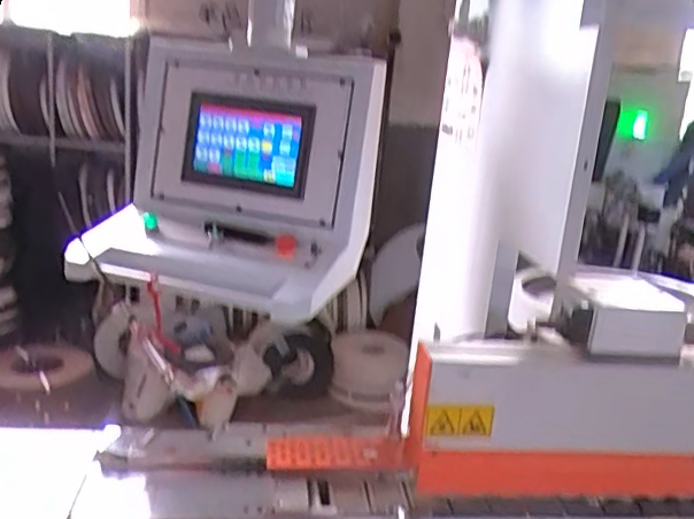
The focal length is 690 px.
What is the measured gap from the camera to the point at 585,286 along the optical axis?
1123 millimetres

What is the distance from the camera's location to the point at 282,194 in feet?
4.609

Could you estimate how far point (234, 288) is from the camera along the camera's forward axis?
1.217 meters

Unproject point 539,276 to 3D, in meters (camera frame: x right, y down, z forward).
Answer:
(0.617, 0.053, 2.218)

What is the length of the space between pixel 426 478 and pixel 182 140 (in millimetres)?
825

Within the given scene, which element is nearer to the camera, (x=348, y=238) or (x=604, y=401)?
(x=604, y=401)

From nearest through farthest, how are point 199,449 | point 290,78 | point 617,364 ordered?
point 617,364, point 199,449, point 290,78

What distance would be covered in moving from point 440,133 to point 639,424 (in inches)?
32.54

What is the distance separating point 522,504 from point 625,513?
177 millimetres

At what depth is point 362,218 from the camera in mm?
1415

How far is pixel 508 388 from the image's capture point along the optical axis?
3.431 feet

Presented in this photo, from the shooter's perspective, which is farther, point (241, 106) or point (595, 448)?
point (241, 106)

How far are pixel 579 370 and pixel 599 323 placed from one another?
83mm

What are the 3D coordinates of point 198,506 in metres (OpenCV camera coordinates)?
(-0.227, 0.378, 1.056)

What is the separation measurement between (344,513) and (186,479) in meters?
0.261

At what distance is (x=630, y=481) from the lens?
3.660ft

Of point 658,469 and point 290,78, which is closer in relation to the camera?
point 658,469

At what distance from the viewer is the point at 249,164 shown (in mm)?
1393

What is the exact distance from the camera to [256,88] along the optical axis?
1.381 metres

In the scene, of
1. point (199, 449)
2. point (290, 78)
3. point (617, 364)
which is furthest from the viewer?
point (290, 78)

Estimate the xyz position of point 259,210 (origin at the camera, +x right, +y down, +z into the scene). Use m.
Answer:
(-0.177, -0.098, 1.390)

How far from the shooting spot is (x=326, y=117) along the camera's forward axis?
4.424ft

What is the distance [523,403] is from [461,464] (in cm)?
13.8
